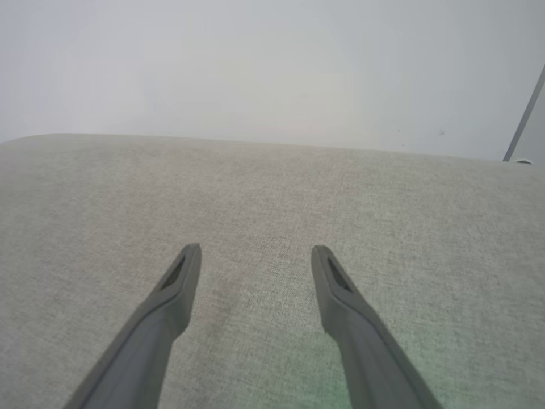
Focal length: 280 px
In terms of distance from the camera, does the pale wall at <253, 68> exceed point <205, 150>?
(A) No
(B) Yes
(B)
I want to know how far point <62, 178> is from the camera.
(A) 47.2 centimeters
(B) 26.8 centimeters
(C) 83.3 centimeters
(B)
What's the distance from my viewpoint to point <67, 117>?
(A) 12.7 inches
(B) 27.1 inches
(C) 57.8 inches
(B)
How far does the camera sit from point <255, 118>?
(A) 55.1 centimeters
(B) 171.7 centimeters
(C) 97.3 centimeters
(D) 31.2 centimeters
(A)
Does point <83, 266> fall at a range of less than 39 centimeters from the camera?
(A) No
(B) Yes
(B)
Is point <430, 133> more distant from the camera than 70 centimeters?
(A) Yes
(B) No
(B)
